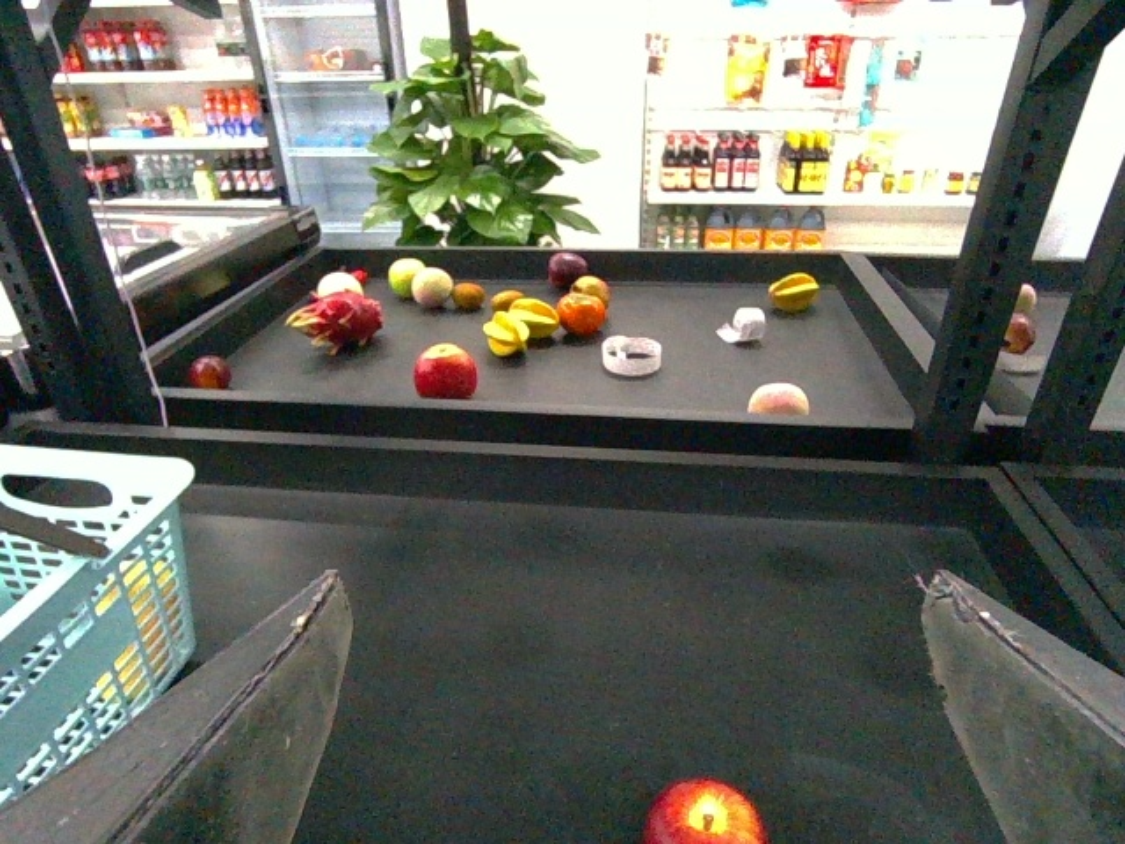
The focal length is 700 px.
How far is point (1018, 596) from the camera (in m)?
0.678
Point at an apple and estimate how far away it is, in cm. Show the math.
Location: (443, 368)
Opposite edges: (415, 371), (477, 371)
Apparent size = 477 - 415 = 62 px
Actual size: about 9.0 cm
Depth = focal length * actual size / apparent size = 700 * 9.0 / 62 = 101.6 cm
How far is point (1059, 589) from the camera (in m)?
0.623
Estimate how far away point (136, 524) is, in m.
0.491
